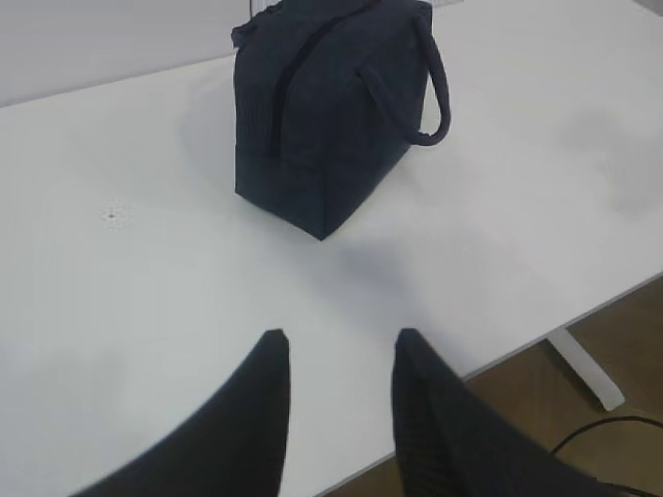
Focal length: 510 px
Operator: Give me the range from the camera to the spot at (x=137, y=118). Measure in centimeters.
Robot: 66.6 centimeters
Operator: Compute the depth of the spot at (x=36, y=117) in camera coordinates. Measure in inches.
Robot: 25.9 inches
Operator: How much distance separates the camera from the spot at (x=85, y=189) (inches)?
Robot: 22.9 inches
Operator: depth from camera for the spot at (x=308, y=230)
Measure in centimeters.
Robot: 54.9 centimeters
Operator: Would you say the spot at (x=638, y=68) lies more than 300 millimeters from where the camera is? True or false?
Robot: True
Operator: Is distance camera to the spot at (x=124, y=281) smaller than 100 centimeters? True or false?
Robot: True
